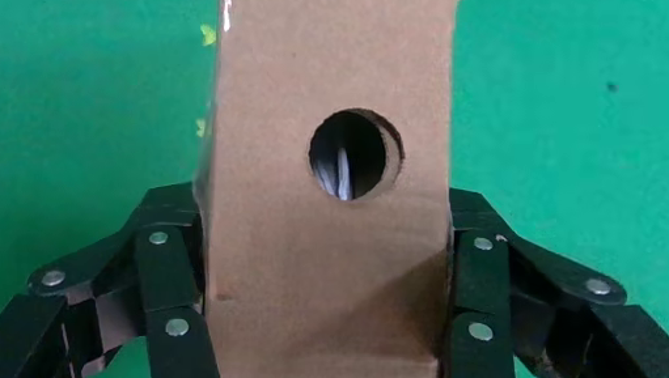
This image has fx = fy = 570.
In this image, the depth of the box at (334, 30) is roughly 4.6in.
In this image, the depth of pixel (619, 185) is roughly 15.5in.
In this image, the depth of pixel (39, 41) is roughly 13.7in.
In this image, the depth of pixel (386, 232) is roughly 4.8in.
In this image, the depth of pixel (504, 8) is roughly 15.2in.
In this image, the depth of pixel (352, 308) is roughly 4.8in.
